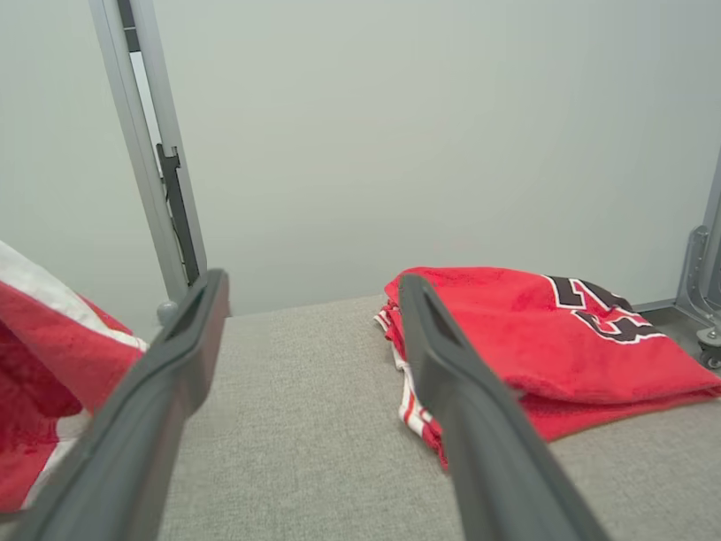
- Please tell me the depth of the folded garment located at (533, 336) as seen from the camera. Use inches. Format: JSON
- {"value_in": 12.2}
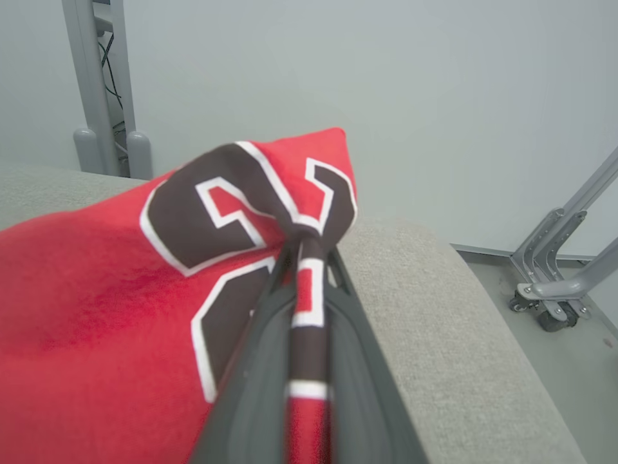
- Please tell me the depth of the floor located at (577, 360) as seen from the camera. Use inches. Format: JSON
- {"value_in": 26.2}
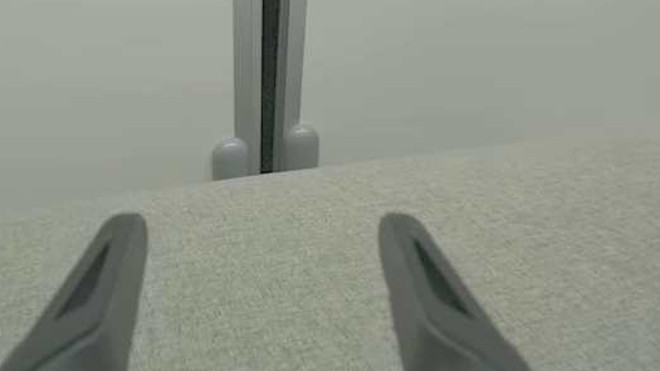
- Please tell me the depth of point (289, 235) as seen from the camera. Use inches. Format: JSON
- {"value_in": 9.9}
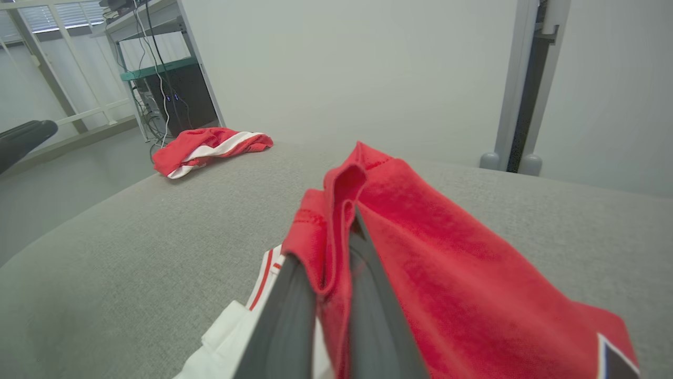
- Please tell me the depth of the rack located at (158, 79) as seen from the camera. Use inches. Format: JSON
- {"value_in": 70.8}
